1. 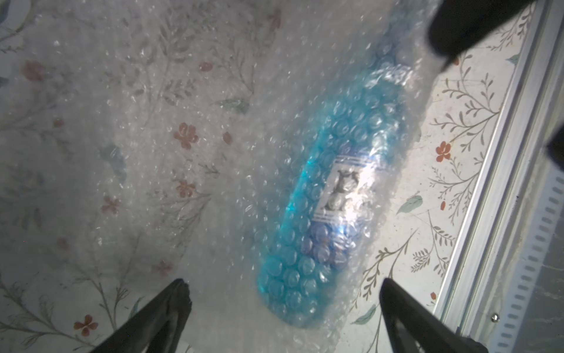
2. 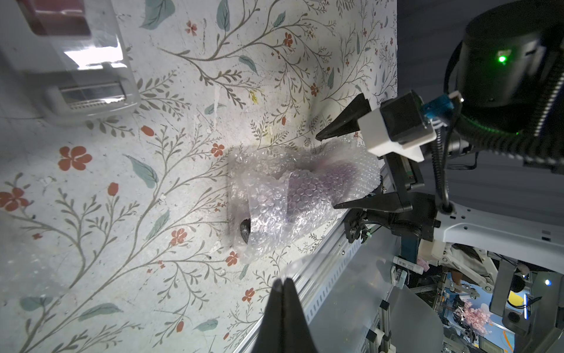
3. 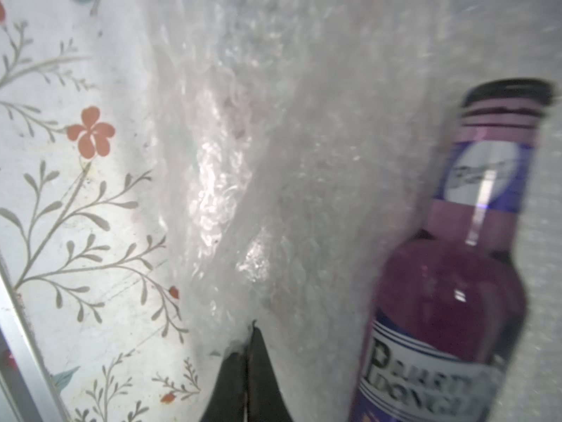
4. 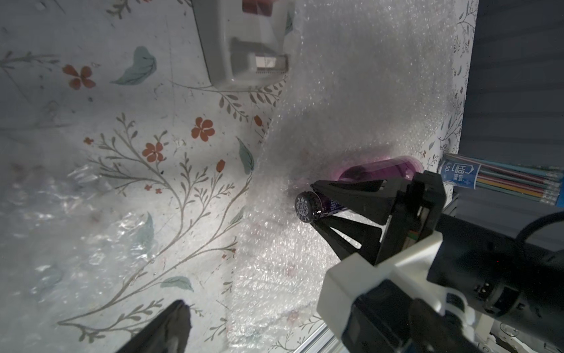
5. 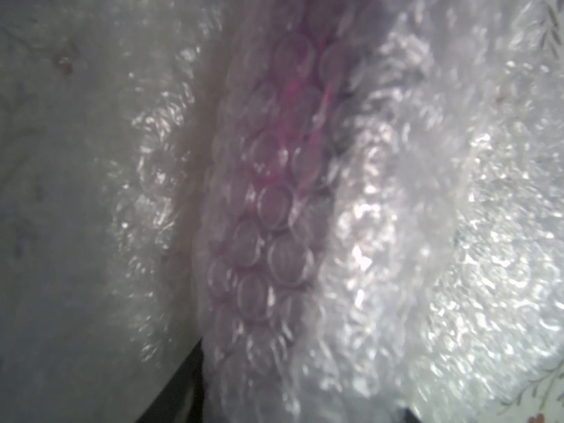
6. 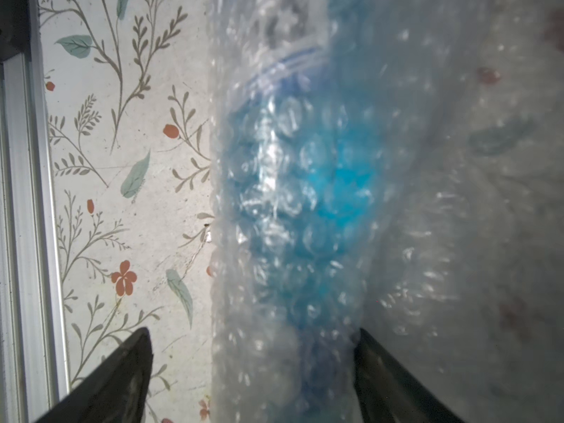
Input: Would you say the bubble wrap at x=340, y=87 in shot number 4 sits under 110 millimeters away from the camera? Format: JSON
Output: {"value": false}
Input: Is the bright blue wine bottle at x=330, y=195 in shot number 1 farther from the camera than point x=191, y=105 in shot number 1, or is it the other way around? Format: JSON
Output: {"value": "point x=191, y=105 in shot number 1"}
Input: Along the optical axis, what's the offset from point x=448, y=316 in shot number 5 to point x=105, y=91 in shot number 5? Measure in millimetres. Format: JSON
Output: {"value_mm": -34}
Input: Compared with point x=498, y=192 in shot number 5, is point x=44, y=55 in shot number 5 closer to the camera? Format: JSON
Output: {"value": true}
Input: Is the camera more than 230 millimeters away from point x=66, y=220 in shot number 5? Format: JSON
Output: {"value": false}
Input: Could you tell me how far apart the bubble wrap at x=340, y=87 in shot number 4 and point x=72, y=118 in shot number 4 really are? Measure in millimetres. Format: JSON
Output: {"value_mm": 229}
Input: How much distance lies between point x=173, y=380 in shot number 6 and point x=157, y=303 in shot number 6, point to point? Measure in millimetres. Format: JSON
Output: {"value_mm": 39}
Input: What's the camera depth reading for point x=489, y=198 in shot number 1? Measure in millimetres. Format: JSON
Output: {"value_mm": 205}
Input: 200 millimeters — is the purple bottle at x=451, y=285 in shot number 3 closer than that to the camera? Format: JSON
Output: {"value": true}
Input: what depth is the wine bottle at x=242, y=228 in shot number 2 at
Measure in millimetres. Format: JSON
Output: {"value_mm": 201}
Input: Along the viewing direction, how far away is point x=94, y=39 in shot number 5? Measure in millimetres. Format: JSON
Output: {"value_mm": 92}
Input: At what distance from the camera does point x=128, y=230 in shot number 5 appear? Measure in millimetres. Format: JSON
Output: {"value_mm": 97}
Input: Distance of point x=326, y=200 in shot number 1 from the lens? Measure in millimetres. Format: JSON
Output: {"value_mm": 117}
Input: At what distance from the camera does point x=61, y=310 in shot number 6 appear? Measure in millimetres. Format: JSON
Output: {"value_mm": 138}
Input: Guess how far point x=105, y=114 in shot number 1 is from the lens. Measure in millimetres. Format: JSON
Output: {"value_mm": 132}
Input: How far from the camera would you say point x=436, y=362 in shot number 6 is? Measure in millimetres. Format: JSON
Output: {"value_mm": 107}
